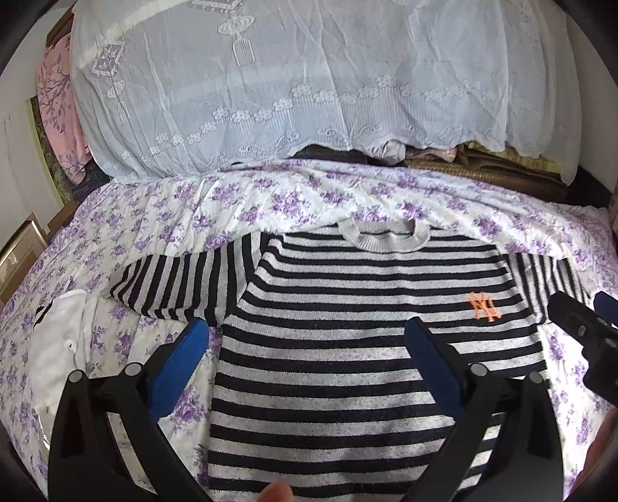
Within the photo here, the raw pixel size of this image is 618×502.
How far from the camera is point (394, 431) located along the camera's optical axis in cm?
16.5

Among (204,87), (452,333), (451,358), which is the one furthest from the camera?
(204,87)

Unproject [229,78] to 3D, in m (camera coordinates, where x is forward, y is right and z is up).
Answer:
(0.477, -0.201, 0.459)

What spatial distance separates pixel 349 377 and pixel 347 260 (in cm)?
17.6

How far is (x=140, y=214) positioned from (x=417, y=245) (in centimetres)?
67.0

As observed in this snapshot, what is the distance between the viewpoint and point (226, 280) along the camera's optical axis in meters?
0.310

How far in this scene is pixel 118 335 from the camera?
258 mm

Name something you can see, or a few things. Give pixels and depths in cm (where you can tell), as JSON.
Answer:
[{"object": "bed", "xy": [317, 201], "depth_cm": 45.7}, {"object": "striped sweater", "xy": [348, 348], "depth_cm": 24.3}, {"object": "white garment", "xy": [58, 348]}, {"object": "lace cloth", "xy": [290, 85]}]

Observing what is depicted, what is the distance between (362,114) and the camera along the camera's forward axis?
51.8cm

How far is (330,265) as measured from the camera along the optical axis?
34.5 cm

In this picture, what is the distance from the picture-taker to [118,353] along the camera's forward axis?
234 millimetres

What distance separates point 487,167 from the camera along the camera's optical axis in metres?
0.500

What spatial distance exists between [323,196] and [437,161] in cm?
37.6

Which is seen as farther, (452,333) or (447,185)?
(447,185)

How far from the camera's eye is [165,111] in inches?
20.56

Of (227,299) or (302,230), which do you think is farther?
(302,230)

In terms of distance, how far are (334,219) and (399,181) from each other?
0.560ft

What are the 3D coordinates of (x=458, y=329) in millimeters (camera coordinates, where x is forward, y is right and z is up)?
(237, 187, -95)
